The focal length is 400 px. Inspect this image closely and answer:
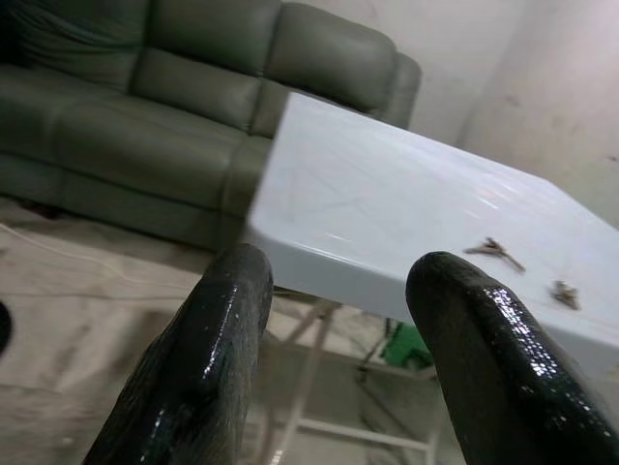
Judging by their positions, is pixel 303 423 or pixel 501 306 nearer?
pixel 501 306

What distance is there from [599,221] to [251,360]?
0.972 metres

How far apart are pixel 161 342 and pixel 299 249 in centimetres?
26.1

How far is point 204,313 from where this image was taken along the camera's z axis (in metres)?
0.066

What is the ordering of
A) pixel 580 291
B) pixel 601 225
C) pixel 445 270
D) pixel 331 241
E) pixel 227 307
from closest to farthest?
1. pixel 227 307
2. pixel 445 270
3. pixel 331 241
4. pixel 580 291
5. pixel 601 225

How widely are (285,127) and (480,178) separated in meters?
0.423

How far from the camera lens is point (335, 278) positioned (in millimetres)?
326

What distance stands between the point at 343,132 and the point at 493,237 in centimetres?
37.0

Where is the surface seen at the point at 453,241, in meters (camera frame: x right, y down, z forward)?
(0.160, 0.014, 0.464)

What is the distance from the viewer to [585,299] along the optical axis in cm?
43.9

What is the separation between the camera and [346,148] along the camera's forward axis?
2.237ft

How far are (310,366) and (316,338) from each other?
61 millimetres

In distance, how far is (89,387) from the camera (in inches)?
35.23

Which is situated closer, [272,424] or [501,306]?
[501,306]

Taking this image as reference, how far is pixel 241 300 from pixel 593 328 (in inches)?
16.19

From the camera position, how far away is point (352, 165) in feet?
1.978

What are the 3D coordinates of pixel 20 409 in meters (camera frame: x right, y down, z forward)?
(-0.629, 0.381, 0.823)

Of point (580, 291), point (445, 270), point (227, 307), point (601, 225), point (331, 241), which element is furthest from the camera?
point (601, 225)

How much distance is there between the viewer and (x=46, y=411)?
83.3 cm

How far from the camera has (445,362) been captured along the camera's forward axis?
8.3cm

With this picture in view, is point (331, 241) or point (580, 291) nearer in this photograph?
point (331, 241)

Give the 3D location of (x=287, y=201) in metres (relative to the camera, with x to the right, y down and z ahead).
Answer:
(-0.031, -0.029, 0.407)

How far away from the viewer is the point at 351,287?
0.329 metres
